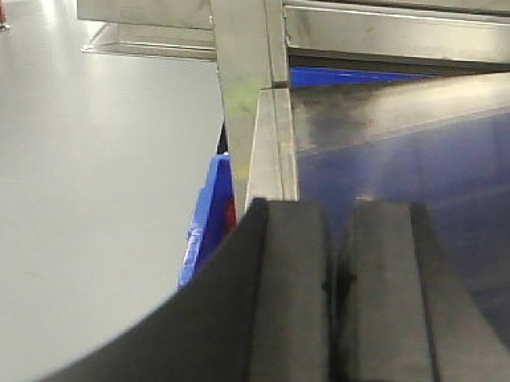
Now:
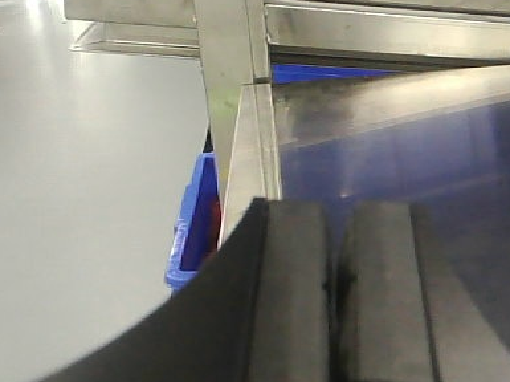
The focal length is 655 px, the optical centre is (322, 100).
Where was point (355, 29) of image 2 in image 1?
[378, 32]
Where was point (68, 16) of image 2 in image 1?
[80, 16]
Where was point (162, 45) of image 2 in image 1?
[177, 47]
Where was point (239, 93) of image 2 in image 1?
[256, 98]
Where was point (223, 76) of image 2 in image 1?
[240, 80]
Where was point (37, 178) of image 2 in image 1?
[50, 176]
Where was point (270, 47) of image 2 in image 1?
[290, 49]
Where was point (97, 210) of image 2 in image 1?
[109, 209]
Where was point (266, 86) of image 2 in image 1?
[285, 91]
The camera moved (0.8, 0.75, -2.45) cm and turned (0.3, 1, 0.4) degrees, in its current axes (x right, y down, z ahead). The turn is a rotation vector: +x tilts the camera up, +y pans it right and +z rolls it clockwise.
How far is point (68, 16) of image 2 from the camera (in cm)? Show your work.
Same point in image 1: (80, 16)
Lens distortion: small
With the camera's turn undone = (80, 16) rotated by (-0.3, -1, -0.4) degrees = (67, 21)
Shift in y = 21 - 16 = 5 px, too small to triangulate
Estimated depth ≈ 63.6 cm
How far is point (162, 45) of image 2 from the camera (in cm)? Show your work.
Same point in image 1: (177, 47)
Lens distortion: small
With the camera's turn undone = (177, 47) rotated by (-0.3, -1, -0.4) degrees = (165, 51)
Shift in y = 51 - 45 = 6 px, too small to triangulate
Estimated depth ≈ 65.0 cm
